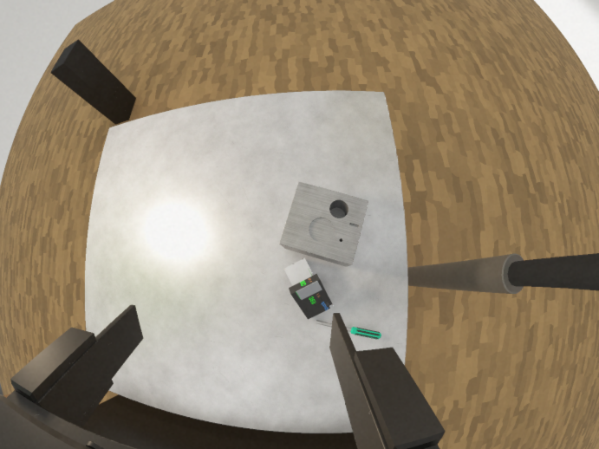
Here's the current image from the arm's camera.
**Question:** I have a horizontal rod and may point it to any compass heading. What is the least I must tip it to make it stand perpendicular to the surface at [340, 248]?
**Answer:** 90°.

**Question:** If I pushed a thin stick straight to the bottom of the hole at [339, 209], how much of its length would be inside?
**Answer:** 50 millimeters.

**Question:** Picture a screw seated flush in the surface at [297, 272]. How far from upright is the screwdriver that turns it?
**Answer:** 0°.

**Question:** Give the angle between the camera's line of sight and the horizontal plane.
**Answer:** 78°.

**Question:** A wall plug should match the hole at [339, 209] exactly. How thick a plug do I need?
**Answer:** 31 millimeters.

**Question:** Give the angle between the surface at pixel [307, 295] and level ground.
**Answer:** 43°.

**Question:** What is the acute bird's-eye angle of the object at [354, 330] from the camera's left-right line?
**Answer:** 14°.

